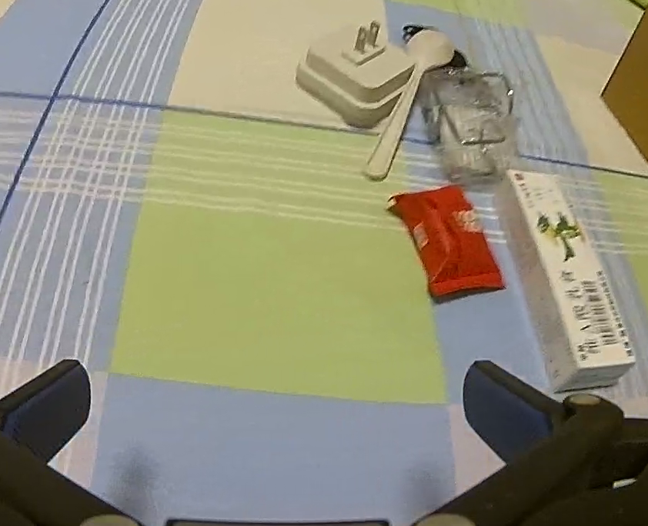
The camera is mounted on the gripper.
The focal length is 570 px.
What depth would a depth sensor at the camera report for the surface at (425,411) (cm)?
24.7
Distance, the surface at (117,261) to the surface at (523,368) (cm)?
20.4
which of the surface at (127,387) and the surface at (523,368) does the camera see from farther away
surface at (523,368)
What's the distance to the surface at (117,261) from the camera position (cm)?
26.0
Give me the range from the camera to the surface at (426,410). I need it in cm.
24.7
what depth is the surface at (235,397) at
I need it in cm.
23.4
